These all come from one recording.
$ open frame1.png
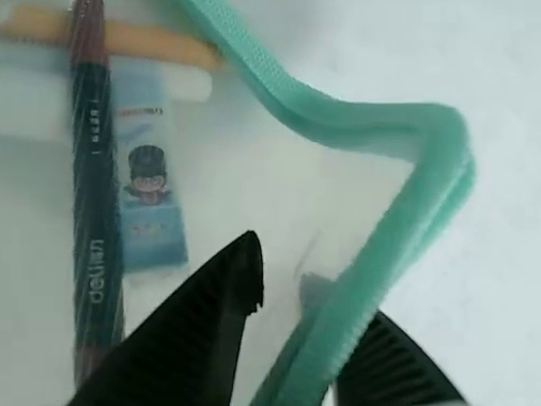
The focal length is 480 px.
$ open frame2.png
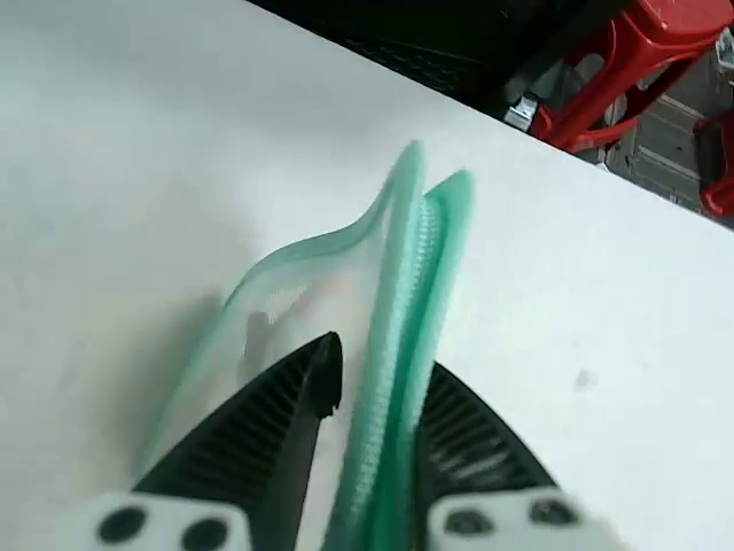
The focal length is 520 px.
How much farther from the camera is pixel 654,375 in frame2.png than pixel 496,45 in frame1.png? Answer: 11.3cm
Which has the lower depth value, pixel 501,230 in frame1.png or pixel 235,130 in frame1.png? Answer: pixel 235,130 in frame1.png
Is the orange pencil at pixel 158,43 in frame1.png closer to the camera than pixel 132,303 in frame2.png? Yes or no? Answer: yes
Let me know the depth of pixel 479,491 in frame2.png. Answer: 8.4cm
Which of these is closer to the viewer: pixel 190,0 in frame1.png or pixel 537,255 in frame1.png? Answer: pixel 190,0 in frame1.png
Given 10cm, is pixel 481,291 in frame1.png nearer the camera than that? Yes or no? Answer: no
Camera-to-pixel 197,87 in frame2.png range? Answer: 27.3cm
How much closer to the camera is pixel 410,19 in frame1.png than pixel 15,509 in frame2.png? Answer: 3.6cm
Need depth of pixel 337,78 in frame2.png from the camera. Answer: 29.3cm
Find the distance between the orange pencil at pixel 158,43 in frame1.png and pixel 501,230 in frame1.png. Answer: 16.5cm
